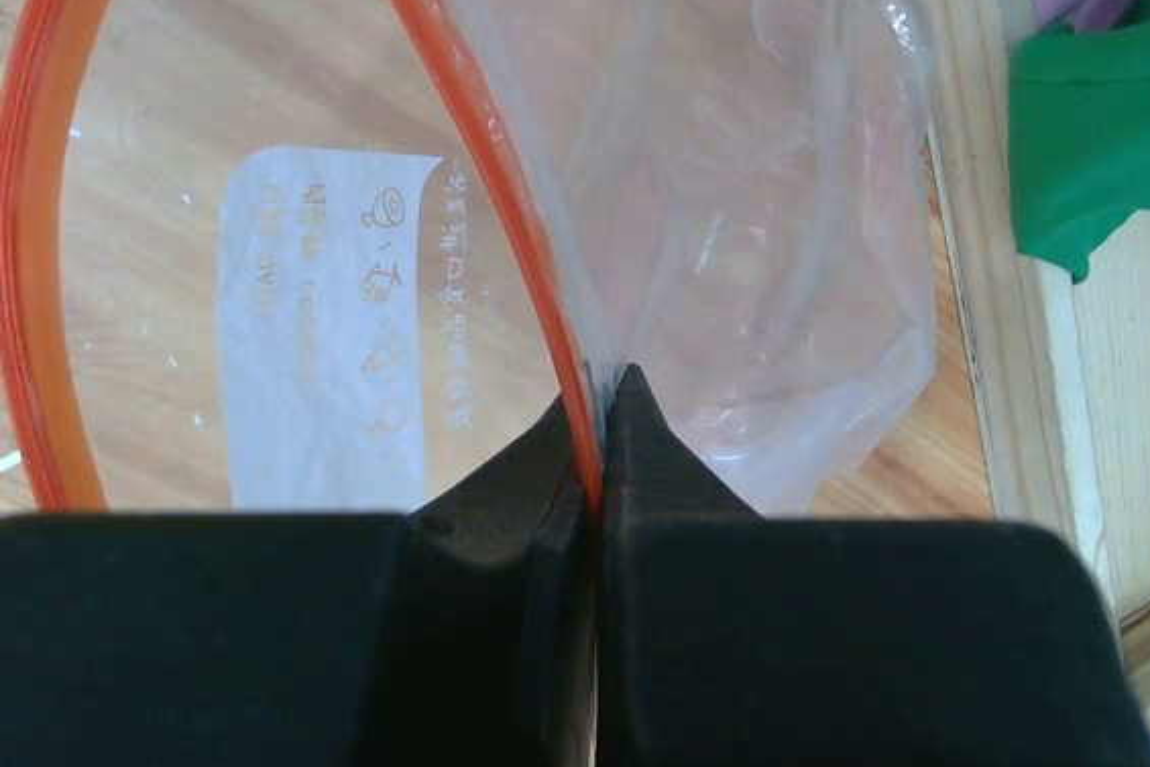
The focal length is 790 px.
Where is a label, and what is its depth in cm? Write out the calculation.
Location: (318, 336)
Opposite edges: (218, 325), (417, 333)
Size in pixels = sqrt((417 - 218)**2 + (333 - 325)**2) = 199 px
True size ~ 6.5 cm
Depth = focal length * true size / size in pixels = 790 * 6.5 / 199 = 25.8 cm
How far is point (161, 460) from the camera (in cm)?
26.6
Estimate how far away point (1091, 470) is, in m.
0.338
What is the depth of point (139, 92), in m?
0.246
